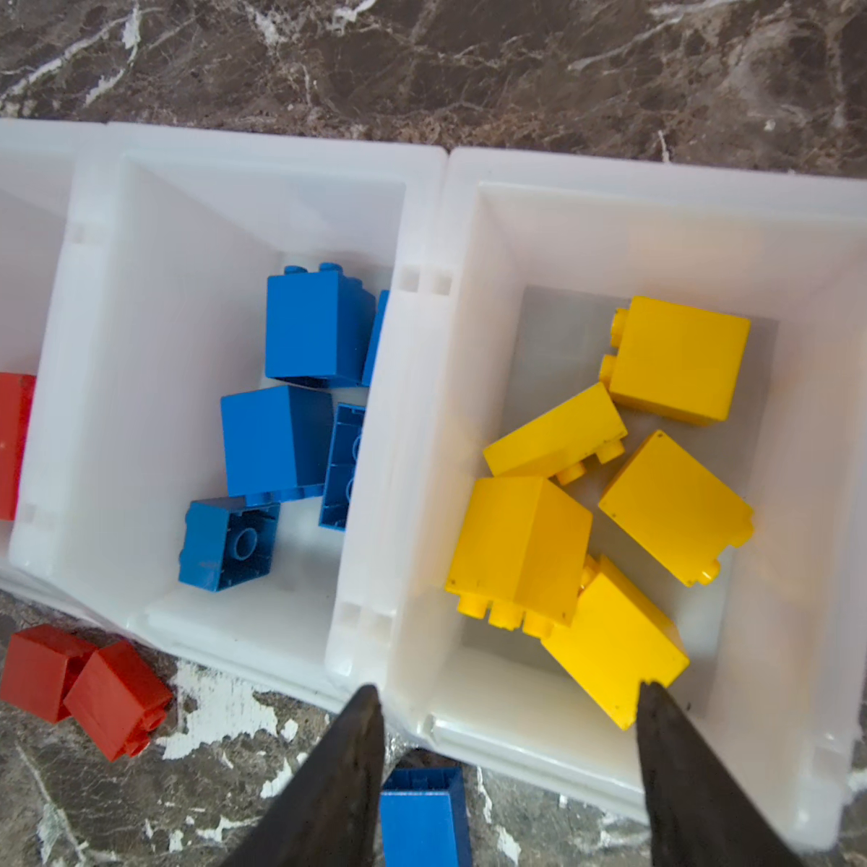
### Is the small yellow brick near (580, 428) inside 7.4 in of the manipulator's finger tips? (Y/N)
Y

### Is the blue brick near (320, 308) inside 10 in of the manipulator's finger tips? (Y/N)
Y

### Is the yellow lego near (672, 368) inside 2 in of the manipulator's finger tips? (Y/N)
N

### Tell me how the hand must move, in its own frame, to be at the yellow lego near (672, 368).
right 2.2 in, up 1.3 in, forward 3.6 in

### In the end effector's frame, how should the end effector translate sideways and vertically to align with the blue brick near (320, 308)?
left 2.8 in, up 1.7 in

